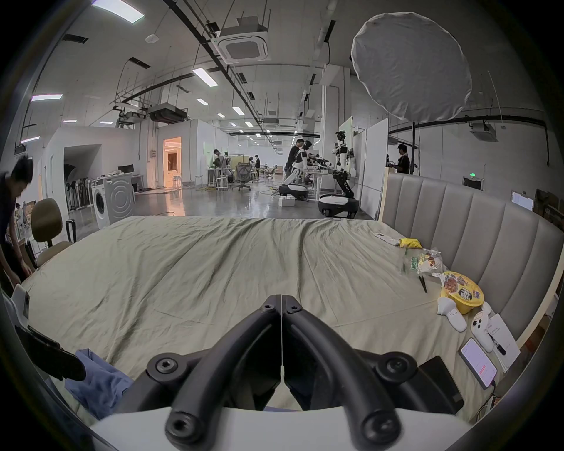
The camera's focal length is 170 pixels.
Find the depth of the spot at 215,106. roughly 595.1 cm
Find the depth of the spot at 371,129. roughly 256.6 cm
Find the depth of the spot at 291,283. roughly 45.6 cm
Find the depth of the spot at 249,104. roughly 635.3 cm
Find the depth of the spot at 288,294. roughly 41.4 cm
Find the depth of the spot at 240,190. roughly 550.6 cm
